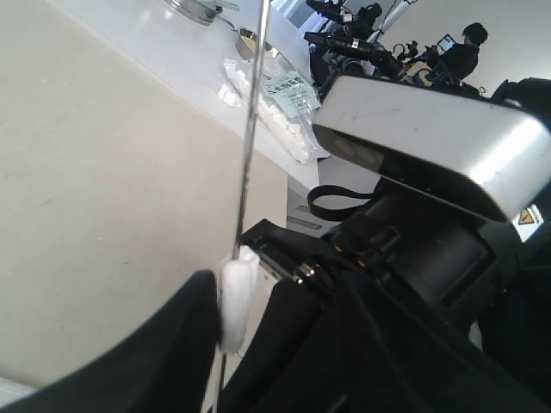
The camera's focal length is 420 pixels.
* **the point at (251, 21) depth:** 143 centimeters.
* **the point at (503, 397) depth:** 6 centimeters.
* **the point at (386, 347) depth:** 8 centimeters.
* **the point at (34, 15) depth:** 61 centimeters.
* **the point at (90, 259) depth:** 39 centimeters.
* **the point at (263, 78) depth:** 94 centimeters.
